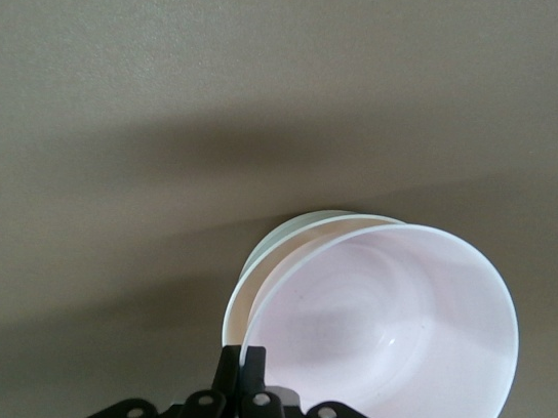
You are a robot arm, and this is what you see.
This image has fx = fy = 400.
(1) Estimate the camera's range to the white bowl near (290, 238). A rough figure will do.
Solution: 8 inches
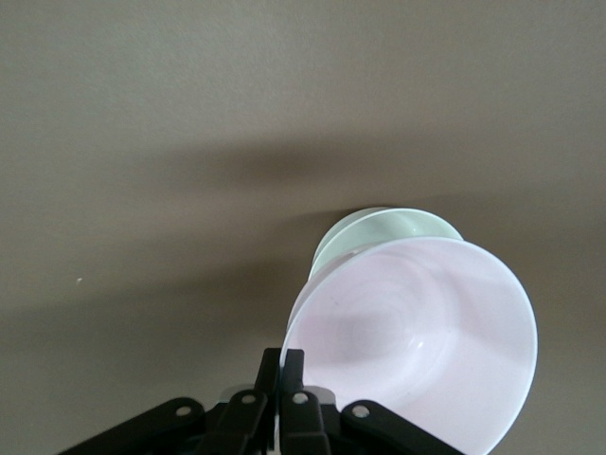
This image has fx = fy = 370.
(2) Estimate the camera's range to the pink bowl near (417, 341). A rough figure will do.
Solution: 8 inches
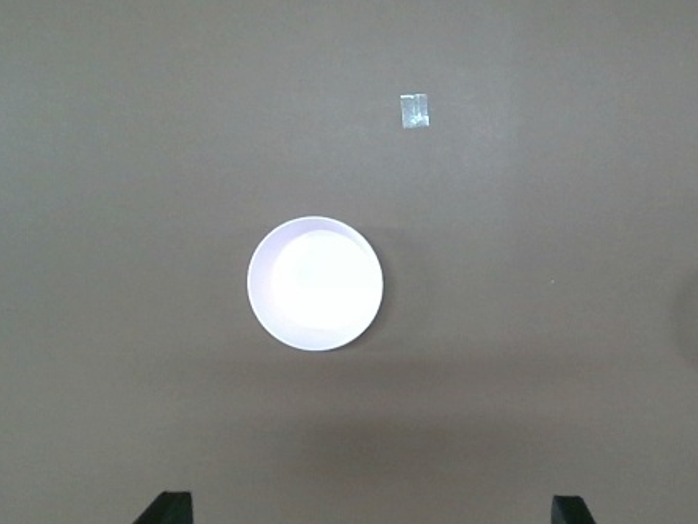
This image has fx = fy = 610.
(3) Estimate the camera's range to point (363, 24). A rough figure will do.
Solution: 21 inches
